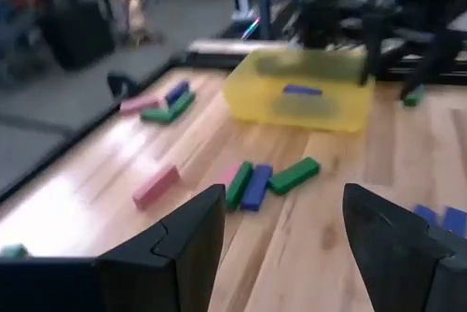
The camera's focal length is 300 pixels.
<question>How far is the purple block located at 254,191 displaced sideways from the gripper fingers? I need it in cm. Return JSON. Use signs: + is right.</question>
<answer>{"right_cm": -1.8}</answer>
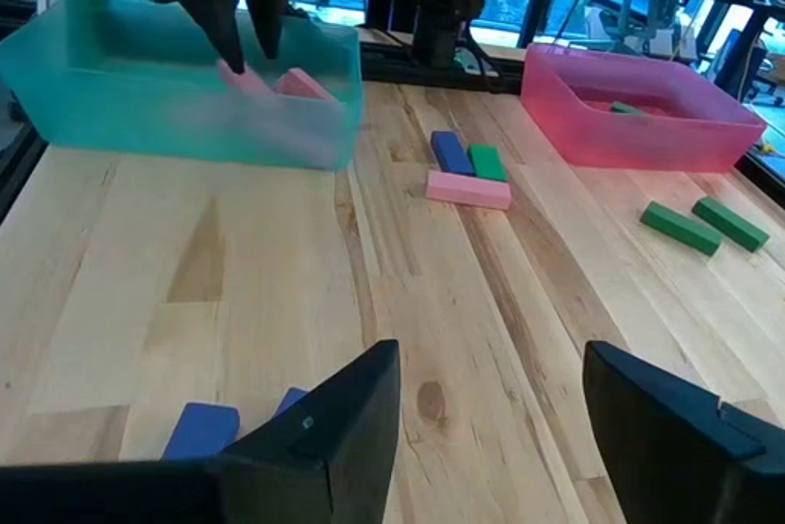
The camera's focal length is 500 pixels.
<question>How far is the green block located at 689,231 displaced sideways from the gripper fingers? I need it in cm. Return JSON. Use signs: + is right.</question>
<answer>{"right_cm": 20.5}</answer>
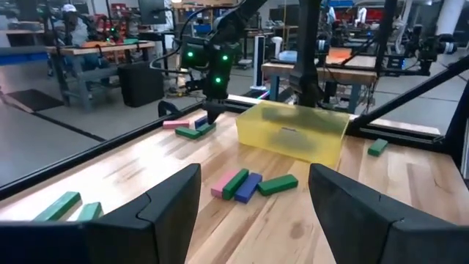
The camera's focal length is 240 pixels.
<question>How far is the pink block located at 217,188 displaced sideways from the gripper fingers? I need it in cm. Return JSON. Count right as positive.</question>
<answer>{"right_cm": -4.5}</answer>
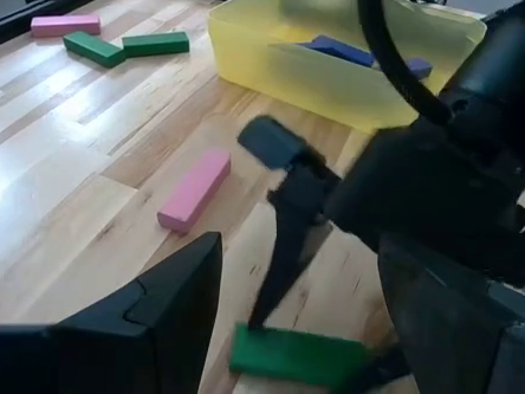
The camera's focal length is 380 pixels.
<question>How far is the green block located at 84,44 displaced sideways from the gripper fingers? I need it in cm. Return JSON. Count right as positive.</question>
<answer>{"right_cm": -22.0}</answer>
